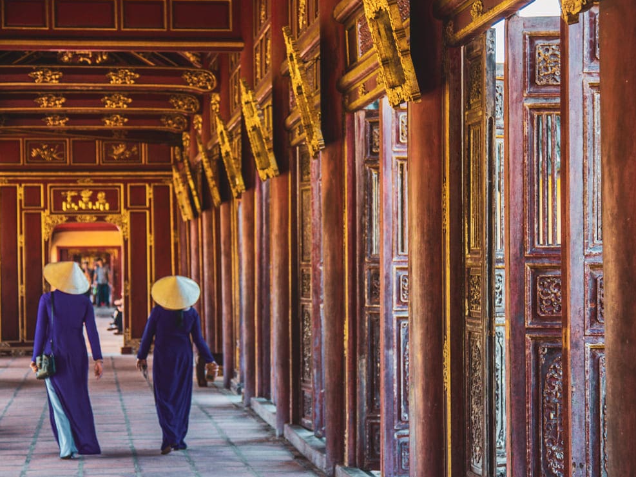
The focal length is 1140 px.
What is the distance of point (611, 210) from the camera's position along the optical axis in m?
3.27

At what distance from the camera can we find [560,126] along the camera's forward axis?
4.11m

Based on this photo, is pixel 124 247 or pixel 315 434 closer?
pixel 315 434

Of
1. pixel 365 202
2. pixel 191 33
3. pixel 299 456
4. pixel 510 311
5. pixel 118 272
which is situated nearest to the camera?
pixel 510 311

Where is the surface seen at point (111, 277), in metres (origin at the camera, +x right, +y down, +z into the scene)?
(-8.04, 1.52, 44.25)

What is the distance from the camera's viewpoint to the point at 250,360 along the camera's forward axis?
1230 centimetres

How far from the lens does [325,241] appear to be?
764 centimetres

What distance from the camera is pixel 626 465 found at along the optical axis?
3201 millimetres

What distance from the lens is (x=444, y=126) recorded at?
17.3ft

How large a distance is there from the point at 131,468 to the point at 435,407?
3.58 metres

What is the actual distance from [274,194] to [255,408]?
270 centimetres

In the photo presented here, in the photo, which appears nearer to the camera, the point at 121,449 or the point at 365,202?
the point at 365,202

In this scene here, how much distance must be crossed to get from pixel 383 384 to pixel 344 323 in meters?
0.95

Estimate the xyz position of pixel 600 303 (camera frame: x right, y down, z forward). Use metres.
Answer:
(1.00, 0.23, 4.06)

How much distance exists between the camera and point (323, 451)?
8083 millimetres

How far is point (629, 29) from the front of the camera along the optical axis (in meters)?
3.18

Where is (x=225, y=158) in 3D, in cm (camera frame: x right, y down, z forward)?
(-106, -92, 1318)

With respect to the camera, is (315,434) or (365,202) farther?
(315,434)

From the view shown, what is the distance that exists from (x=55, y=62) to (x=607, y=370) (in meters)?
13.8

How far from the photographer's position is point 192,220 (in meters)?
19.1

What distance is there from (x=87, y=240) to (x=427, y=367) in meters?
25.7

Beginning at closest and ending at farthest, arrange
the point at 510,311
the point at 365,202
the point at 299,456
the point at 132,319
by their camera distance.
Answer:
1. the point at 510,311
2. the point at 365,202
3. the point at 299,456
4. the point at 132,319

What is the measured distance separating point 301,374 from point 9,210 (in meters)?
14.1
